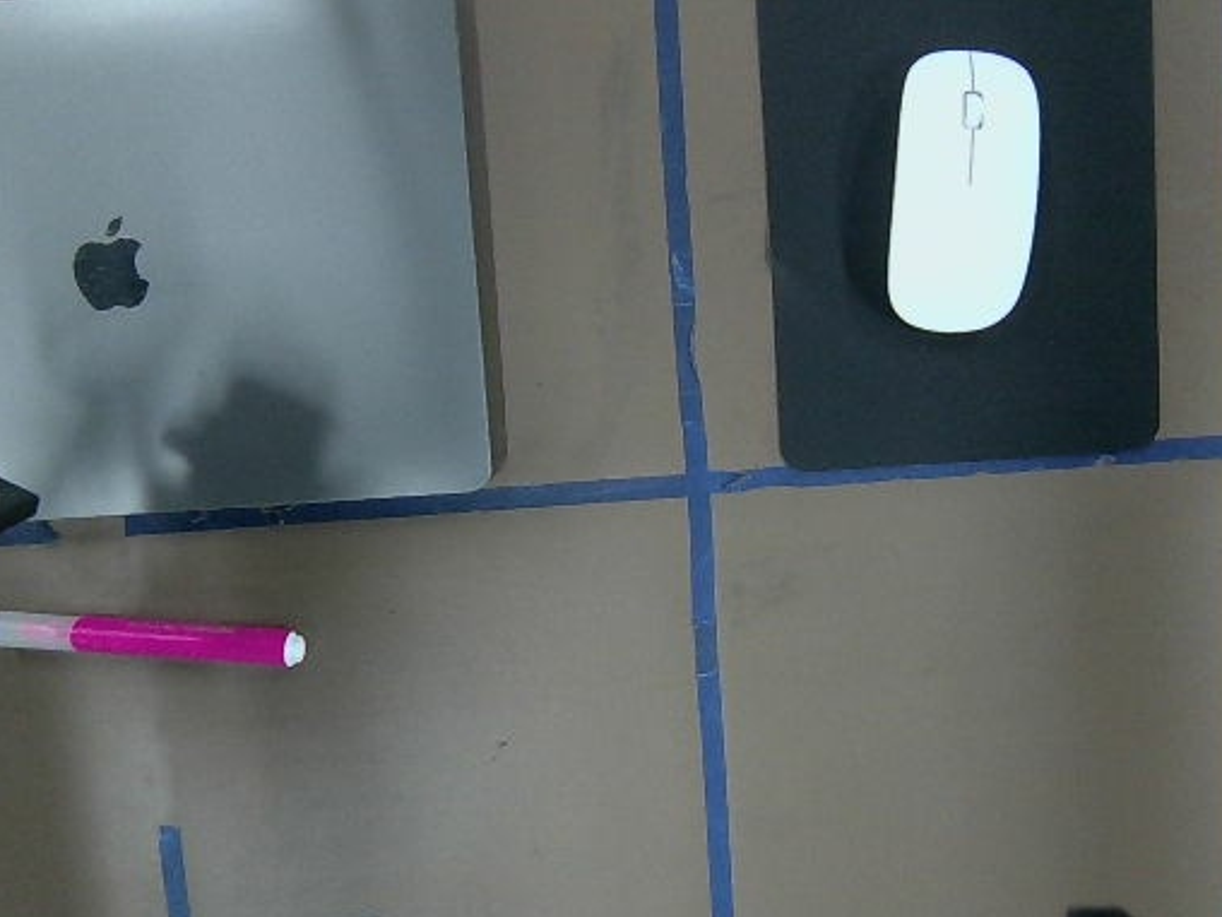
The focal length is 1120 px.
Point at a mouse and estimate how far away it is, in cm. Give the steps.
Location: (970, 121)
Edge pixels: (953, 334), (977, 51)
Size in pixels = sqrt((977 - 953)^2 + (334 - 51)^2) = 284 px
Physical size ≈ 11.1 cm
Depth = focal length * physical size / size in pixels = 1120 * 11.1 / 284 = 43.8 cm
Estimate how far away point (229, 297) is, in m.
0.46
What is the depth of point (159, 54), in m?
0.45
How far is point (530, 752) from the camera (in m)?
0.49
